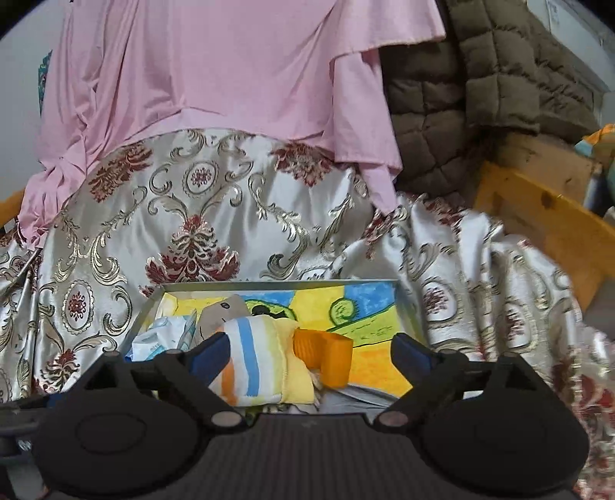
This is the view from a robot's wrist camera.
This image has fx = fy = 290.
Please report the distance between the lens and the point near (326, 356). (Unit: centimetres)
Around 22.2 centimeters.

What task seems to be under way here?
The gripper seems to be about to pick up or sort the cloths and other items in the tray.

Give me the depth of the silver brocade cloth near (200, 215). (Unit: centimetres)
It's about 41.1 centimeters away.

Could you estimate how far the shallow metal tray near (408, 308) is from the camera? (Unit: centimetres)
34.3 centimeters or so.

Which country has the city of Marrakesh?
Morocco

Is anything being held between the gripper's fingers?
The fingers are open and don't appear to be holding anything.

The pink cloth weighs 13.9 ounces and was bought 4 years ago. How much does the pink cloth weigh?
The pink cloth weighs 13.9 ounces.

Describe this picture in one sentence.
A black two-fingered gripper is in front of a metal-rimmed tray of cloths and other small items, with silver and dark red patterned fabric, a pink cloth and a brown quilted item behind it.

